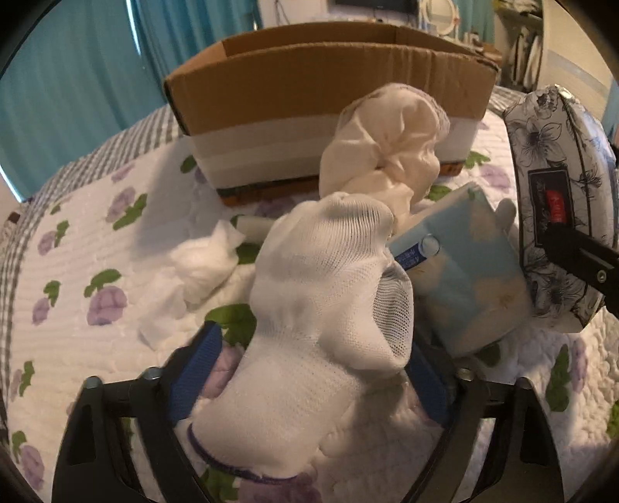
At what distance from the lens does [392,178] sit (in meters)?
0.106

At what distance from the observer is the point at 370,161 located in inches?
4.12

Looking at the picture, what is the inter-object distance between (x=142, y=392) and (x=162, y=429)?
0.062 feet

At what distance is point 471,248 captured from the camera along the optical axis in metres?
0.082

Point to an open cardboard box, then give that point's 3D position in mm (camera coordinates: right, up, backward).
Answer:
(325, 89), at (10, 91, -104)

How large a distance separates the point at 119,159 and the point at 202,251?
0.305 meters

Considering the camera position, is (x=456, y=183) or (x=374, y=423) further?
(x=456, y=183)

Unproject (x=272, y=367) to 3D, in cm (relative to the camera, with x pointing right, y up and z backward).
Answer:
(-1.2, -3.8, -7.8)

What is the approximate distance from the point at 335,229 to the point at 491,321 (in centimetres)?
8.3

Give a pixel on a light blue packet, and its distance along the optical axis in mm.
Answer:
(468, 279), 85 mm

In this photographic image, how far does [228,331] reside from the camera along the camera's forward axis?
0.138 metres

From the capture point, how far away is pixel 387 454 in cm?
8.6

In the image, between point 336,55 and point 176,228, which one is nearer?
point 336,55

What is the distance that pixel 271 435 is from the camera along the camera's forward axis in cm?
6.4

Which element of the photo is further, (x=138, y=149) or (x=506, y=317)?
(x=138, y=149)

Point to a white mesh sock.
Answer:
[321, 310]

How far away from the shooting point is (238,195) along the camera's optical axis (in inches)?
6.64

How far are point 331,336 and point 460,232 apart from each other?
68 millimetres

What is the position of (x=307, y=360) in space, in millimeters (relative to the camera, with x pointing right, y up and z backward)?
(0, -33, -74)

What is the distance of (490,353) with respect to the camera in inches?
4.12
